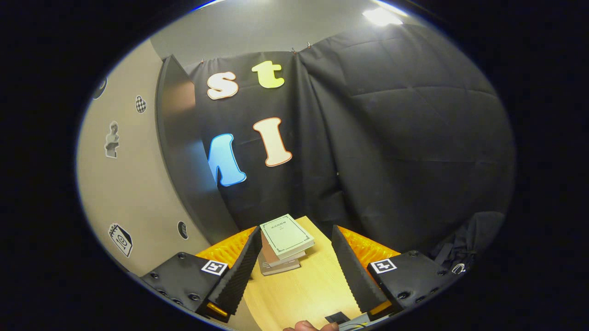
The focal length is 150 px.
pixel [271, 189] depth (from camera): 83 cm
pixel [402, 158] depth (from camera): 52 cm
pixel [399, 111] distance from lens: 48 cm
